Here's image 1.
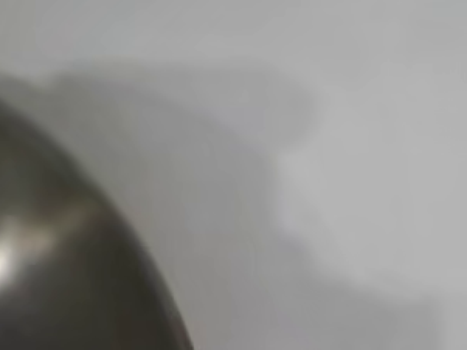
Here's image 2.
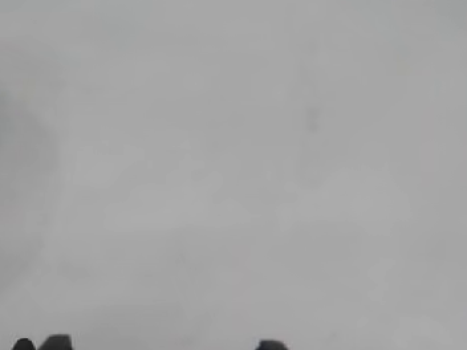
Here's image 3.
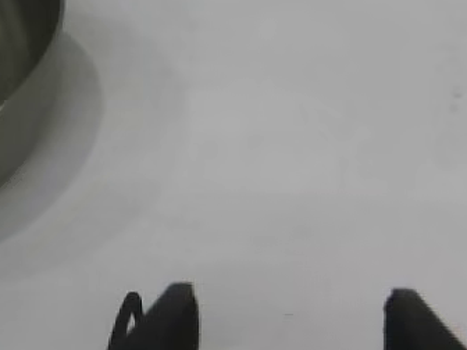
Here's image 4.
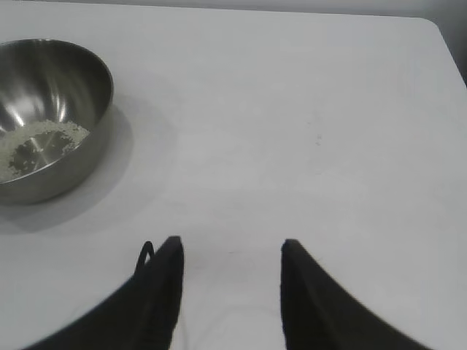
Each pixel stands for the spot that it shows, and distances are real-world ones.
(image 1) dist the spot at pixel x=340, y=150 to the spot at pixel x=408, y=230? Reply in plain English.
The distance from the spot at pixel x=340, y=150 to the spot at pixel x=408, y=230 is 3 cm.

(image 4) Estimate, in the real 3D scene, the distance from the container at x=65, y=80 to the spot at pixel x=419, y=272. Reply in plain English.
The container at x=65, y=80 and the spot at pixel x=419, y=272 are 40 cm apart.

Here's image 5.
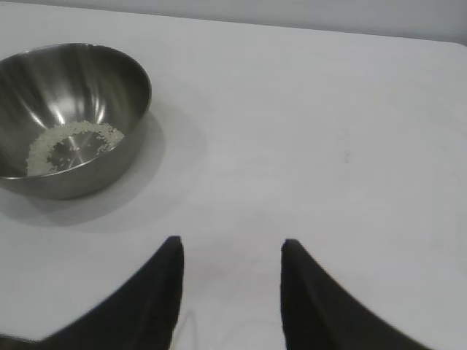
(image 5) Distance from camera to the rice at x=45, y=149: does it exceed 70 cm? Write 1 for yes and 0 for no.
0

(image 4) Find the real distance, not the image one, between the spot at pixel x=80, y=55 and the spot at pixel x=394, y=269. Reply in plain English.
As the crow flies, the spot at pixel x=80, y=55 to the spot at pixel x=394, y=269 is 37 cm.

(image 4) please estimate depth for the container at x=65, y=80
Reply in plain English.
The container at x=65, y=80 has a depth from the camera of 41 cm.

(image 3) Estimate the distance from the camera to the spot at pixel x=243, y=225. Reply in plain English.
The depth of the spot at pixel x=243, y=225 is 36 cm.

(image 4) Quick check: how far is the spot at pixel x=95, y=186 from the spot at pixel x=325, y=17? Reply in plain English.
The spot at pixel x=95, y=186 and the spot at pixel x=325, y=17 are 43 cm apart.

